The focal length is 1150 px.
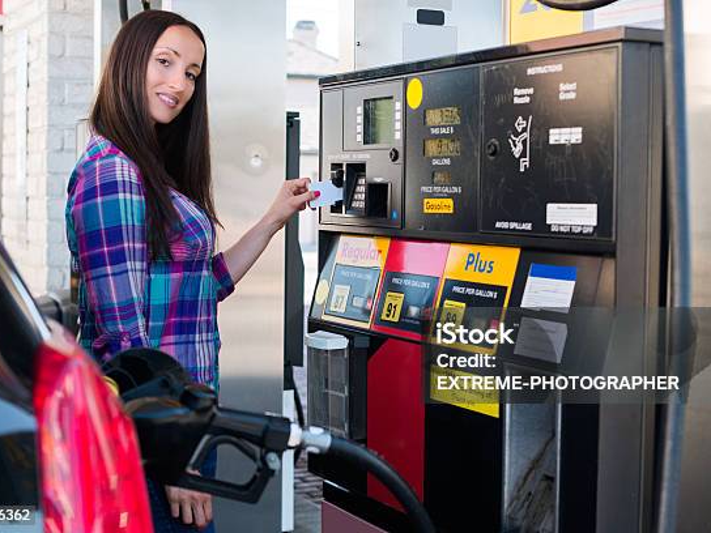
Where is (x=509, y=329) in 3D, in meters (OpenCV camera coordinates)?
(0.32, 0.13, 2.39)

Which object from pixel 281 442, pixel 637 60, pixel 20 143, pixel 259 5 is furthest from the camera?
pixel 20 143

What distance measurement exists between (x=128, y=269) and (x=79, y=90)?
2.81m

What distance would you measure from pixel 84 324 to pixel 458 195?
890mm

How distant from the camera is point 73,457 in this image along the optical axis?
39.9 inches

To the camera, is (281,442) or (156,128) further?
(156,128)

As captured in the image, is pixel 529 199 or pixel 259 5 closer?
pixel 529 199

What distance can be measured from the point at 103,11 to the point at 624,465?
2.76 m

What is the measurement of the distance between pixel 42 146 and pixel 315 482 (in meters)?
2.04

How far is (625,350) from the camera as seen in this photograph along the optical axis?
2.19m

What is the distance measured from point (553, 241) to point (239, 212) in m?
1.83

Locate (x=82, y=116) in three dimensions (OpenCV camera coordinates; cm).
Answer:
(-120, -66, 505)

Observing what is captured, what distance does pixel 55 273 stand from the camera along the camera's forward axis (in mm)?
5164

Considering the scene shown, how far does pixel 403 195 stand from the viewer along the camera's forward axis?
9.12 feet

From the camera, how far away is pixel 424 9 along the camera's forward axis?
3591 mm

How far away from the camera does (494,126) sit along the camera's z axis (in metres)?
2.46

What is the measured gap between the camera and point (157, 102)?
2.67 meters

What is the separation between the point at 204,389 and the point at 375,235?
5.33 ft

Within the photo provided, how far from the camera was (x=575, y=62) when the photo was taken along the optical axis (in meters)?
2.24

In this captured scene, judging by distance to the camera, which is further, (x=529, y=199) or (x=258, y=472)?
(x=529, y=199)

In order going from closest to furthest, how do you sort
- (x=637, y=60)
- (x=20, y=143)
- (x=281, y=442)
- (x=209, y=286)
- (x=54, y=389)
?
1. (x=54, y=389)
2. (x=281, y=442)
3. (x=637, y=60)
4. (x=209, y=286)
5. (x=20, y=143)

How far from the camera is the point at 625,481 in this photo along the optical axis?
2.23m

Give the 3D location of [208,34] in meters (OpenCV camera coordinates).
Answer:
(-0.49, -0.78, 3.83)
